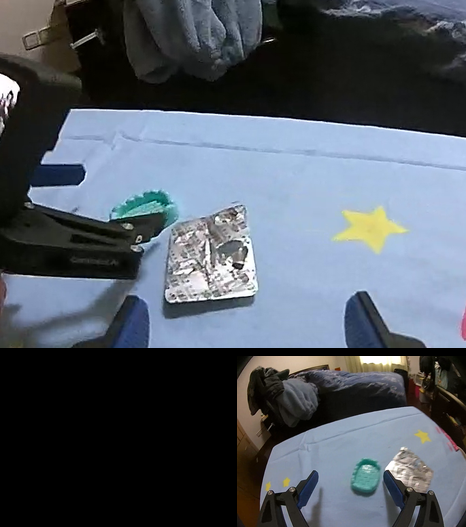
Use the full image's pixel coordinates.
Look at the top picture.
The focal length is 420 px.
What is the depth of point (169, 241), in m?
0.29
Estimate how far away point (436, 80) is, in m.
0.58
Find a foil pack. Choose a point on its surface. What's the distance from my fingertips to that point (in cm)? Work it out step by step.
Where the fingertips would meet: at (253, 310), depth ≈ 12.9 cm
Foil pack: at (211, 254), depth ≈ 27.2 cm
Forward = object depth - fingertip depth = 27.2 - 12.9 = 14.3 cm
Right of the fingertips ≈ -2.6 cm
Down from the fingertips ≈ 0.2 cm
Straight-line distance = √(forward² + right² + down²) = √(14.3² + (-2.6)² + 0.2²) = 14.5 cm
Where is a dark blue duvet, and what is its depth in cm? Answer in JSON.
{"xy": [452, 3], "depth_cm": 56.8}
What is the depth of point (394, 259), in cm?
26.0
